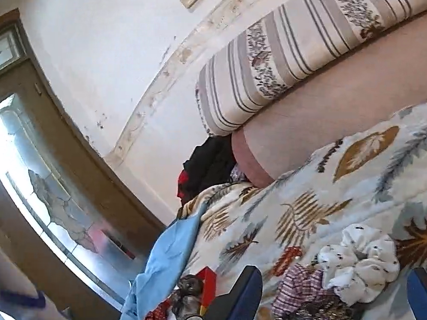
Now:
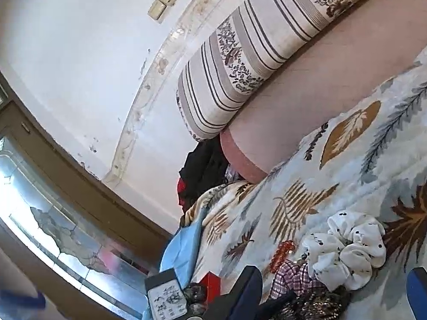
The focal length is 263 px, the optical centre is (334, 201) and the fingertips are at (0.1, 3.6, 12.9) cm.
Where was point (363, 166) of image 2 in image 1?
[378, 185]
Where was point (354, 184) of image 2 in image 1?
[368, 201]
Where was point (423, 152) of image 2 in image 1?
out of view
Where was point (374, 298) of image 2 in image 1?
[383, 308]
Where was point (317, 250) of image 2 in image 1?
[335, 263]
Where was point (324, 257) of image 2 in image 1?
[343, 271]
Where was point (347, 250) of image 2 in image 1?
[364, 265]
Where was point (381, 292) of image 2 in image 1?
[391, 302]
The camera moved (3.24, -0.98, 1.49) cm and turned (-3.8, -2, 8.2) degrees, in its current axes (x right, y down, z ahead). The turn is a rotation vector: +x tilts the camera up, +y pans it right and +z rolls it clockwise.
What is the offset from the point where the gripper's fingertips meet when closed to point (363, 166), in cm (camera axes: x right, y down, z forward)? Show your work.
Match in image 1: (378, 185)
Lens distortion: small
Corrected for the turn = (378, 185) rotated by (3.8, 2, -8.2) degrees = (384, 160)
Shift in x = 384 - 363 = 21 px
Pixels from centre = 384 - 334 = 50 px
Depth = (focal length · move right - pixels from centre · move ahead) / shift = (263 · 3.24 - 50 · 1.49) / 21 = (852.12 - 74.5) / 21 = 777.62 / 21 = 37.0 cm
Right of the camera = (x - centre x) · depth / focal length = (363 - 334) · 37.0 / 263 = 4.1 cm
Down from the camera = (y - centre y) · depth / focal length = (166 - 201) · 37.0 / 263 = -4.9 cm
Offset = (right, down, depth) - fingertips = (4.1, -4.9, 37.0) - (0.1, 3.6, 12.9) = (4.0, -8.5, 24.1) cm
Is that point where the fingertips would close? no
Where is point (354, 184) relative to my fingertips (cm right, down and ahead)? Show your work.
Match in image 1: (368, 201)
Lens distortion: small
Corrected for the turn = (368, 201) rotated by (3.8, 2, -8.2) degrees = (376, 178)
Shift in x = 376 - 354 = 22 px
Pixels from centre = 376 - 334 = 42 px
Depth = (focal length · move right - pixels from centre · move ahead) / shift = (263 · 3.24 - 42 · 1.49) / 22 = (852.12 - 62.58) / 22 = 789.54 / 22 = 35.9 cm
Right of the camera = (x - centre x) · depth / focal length = (354 - 334) · 35.9 / 263 = 2.7 cm
Down from the camera = (y - centre y) · depth / focal length = (184 - 201) · 35.9 / 263 = -2.3 cm
Offset = (right, down, depth) - fingertips = (2.7, -2.3, 35.9) - (0.1, 3.6, 12.9) = (2.6, -5.9, 23.0) cm
Is that point where the fingertips would close? no
